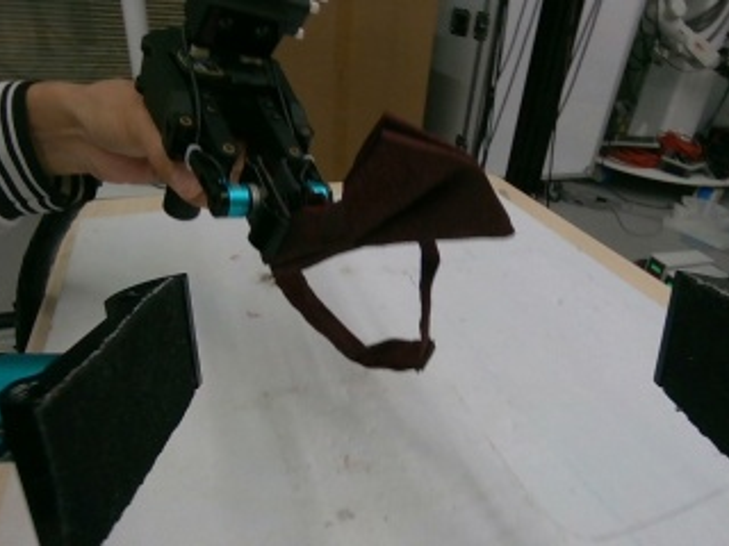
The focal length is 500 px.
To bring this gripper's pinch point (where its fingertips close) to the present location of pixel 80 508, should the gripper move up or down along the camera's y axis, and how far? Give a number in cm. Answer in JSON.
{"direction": "down", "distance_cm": 2.2}

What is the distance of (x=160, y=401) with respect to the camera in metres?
0.080

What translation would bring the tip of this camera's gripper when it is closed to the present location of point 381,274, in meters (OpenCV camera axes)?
(0.006, -0.005, 0.359)

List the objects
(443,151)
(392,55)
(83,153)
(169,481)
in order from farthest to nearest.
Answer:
1. (392,55)
2. (83,153)
3. (169,481)
4. (443,151)

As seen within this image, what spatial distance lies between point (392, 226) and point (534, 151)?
1392 millimetres

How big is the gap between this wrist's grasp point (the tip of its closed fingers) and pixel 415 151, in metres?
0.048

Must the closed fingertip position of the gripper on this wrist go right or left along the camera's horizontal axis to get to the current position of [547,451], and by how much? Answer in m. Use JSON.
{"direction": "right", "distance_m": 0.101}

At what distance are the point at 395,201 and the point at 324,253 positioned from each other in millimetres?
47

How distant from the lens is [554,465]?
29.2 centimetres

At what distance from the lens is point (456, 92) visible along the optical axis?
230.8cm

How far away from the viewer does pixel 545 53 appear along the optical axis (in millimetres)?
1298

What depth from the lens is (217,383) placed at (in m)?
0.335

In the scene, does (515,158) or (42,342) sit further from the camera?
(515,158)

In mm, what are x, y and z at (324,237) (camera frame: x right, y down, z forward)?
(-15, -13, 184)

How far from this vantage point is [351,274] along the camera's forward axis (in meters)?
0.468

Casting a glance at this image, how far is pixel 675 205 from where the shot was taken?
250.8 centimetres

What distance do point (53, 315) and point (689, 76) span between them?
322.6cm

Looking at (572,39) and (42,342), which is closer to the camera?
(42,342)

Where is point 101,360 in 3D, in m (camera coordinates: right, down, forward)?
(-0.034, 0.011, 0.065)

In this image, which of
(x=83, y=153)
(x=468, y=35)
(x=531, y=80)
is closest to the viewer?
(x=83, y=153)

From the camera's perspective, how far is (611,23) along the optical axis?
2216 millimetres

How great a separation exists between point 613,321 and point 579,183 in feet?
8.497

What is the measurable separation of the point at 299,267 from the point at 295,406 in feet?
0.478

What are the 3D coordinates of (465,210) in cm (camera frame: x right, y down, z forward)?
(3.0, -1.9, 14.7)

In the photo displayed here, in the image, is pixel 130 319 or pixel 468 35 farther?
pixel 468 35

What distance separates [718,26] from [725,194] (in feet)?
2.902

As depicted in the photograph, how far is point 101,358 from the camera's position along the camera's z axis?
6.5 cm
